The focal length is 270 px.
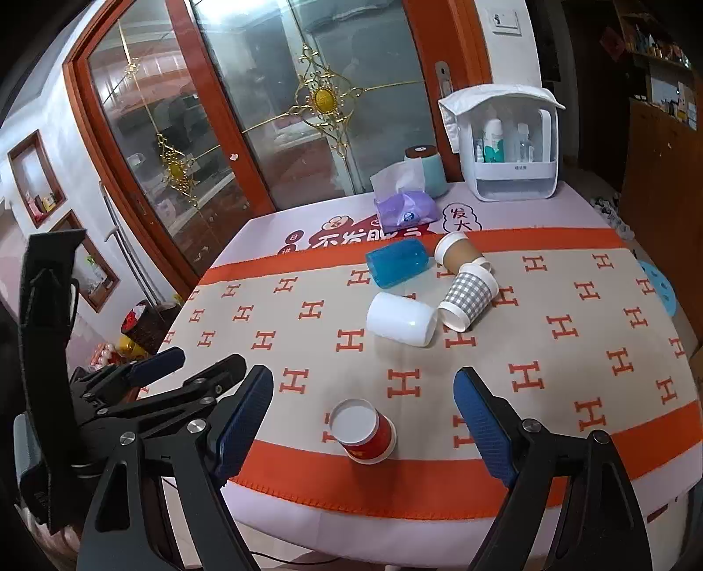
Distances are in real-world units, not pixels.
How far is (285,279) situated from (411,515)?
538 millimetres

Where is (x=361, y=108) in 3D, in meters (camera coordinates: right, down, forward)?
(-0.005, -0.585, 0.663)

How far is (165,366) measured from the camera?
0.17 m

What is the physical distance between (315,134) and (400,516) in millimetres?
955

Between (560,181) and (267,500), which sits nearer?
(267,500)

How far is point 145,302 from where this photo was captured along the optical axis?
48.63 inches

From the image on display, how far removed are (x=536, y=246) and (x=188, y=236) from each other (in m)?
1.54

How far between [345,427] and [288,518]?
172mm

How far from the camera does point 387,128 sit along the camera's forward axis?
0.71 m

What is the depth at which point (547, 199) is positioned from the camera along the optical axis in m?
0.59

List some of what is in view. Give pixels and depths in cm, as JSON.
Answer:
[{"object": "red paper cup", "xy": [363, 431], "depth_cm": 26.1}]

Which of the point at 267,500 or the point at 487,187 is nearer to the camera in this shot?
the point at 267,500

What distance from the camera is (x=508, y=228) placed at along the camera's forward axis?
1.776 ft

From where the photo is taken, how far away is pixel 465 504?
0.23m

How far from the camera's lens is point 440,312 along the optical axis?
39.8 cm

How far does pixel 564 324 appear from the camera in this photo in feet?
1.14

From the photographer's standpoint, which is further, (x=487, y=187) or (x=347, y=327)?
(x=487, y=187)

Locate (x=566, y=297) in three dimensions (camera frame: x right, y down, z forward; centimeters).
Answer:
(35.8, -0.8, 37.8)
